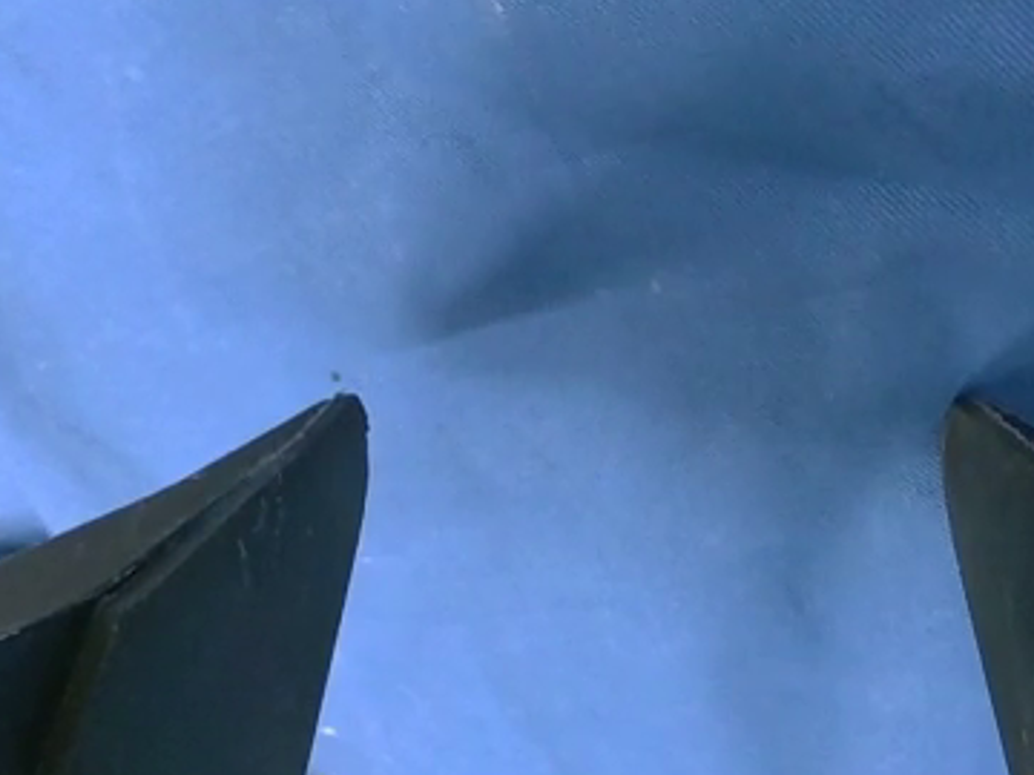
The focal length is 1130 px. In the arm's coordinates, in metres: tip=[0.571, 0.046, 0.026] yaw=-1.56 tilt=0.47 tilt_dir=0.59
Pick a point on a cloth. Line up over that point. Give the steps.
Cloth: at (656, 35)
Where the gripper would land: (665, 394)
Offset right in the picture: about 0.000 m
Offset up in the picture: about 0.050 m
Picture right, in the arm's axes = (cos(yaw), sin(yaw)) = (cos(-1.56), sin(-1.56)) = (0.011, -1.000)
Picture up, in the arm's axes = (-sin(yaw), cos(yaw)) = (1.000, 0.011)
Move = offset right * picture right + offset up * picture up = 0.000 * (0.011, -1.000) + 0.050 * (1.000, 0.011) = (0.050, 0.001) m
Goal = tip + move = (0.571, 0.046) + (0.050, 0.001) = (0.621, 0.047) m
Length of the move = sqrt(0.050^2 + 0.001^2) = 0.050 m
Already lined up (within 0.02 m)? 0.050 >= 0.02, so no
